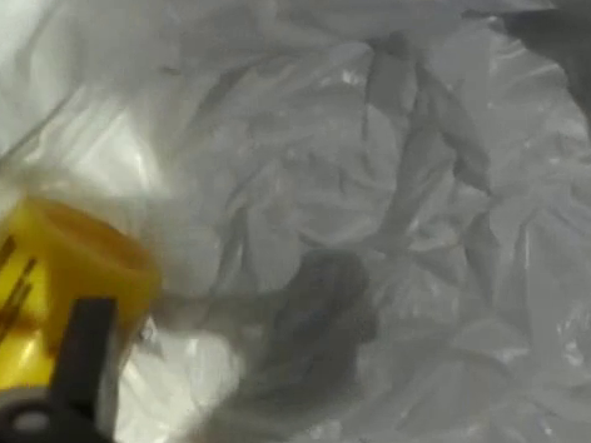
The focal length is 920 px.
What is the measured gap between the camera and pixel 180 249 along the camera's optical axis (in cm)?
22.0

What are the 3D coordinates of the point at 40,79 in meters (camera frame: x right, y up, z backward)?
(-0.052, 0.029, -0.182)

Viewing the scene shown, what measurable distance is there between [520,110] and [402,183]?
0.033m

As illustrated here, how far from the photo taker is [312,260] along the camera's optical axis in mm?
229

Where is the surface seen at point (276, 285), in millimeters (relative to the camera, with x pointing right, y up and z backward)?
(-5, -16, -229)

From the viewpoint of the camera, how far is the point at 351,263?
23.1cm

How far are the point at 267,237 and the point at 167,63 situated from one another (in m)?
0.051

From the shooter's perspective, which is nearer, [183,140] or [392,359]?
[183,140]

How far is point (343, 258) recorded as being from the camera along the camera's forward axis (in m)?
0.230

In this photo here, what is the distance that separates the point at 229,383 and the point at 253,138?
64 mm

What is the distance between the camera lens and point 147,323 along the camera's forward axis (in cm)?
22.2

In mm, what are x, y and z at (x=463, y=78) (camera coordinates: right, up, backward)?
(40, 34, -225)

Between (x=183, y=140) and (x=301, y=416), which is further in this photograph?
(x=301, y=416)

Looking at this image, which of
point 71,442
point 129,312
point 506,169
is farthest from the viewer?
point 506,169

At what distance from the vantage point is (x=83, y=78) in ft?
0.622

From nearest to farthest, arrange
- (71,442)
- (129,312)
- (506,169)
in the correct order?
(71,442)
(129,312)
(506,169)

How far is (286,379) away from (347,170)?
2.20 inches

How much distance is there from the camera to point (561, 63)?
22.8cm

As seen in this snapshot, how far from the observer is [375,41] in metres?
0.217

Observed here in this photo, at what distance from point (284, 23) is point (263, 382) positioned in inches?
3.58

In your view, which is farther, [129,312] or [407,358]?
[407,358]

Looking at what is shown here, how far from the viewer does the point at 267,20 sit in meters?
0.205

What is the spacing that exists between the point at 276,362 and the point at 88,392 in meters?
0.114
